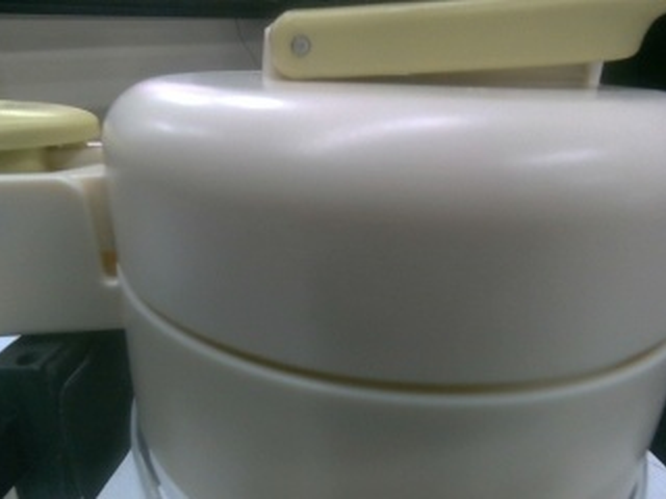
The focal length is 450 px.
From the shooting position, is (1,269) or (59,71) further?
(59,71)

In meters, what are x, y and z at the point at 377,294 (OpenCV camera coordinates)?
(0.004, 0.004, 0.044)

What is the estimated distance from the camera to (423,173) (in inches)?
1.62

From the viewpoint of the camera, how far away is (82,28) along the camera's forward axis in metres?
1.141

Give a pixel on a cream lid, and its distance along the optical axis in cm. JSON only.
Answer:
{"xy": [425, 219], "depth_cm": 4.1}

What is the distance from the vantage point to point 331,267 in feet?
0.144

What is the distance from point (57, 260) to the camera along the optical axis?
60mm

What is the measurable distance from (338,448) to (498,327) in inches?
0.91

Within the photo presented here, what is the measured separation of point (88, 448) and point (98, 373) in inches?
0.43

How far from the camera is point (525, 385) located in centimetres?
4.8

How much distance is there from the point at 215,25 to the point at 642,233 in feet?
4.963

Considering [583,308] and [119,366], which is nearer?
[583,308]

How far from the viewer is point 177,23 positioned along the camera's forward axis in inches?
50.21

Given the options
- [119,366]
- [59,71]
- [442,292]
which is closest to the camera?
[442,292]

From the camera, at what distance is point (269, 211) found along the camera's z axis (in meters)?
0.043

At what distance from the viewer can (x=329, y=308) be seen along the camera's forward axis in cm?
4.6

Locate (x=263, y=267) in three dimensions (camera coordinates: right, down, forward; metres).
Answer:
(-0.007, 0.002, 0.045)
